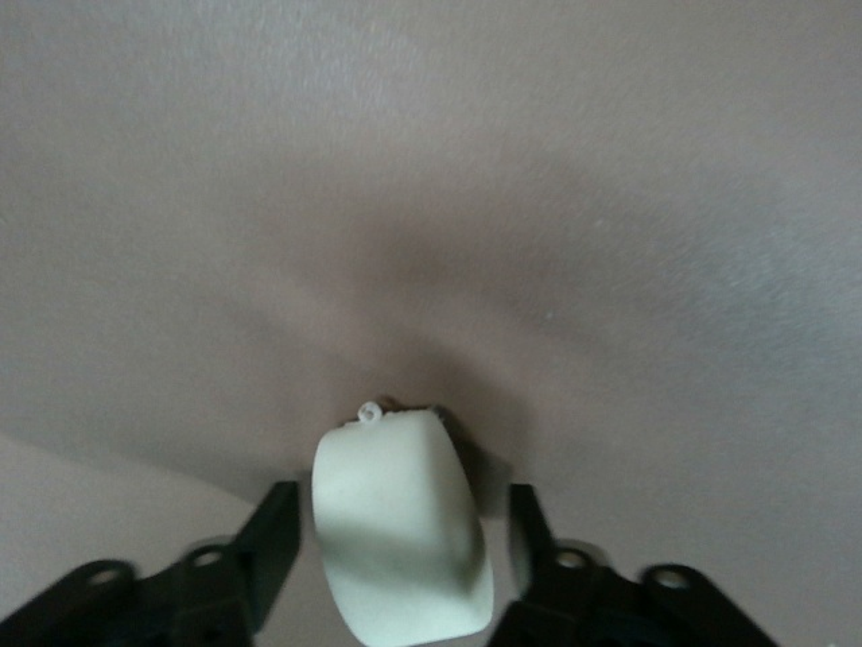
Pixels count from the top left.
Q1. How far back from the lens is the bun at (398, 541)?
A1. 11.7 centimeters

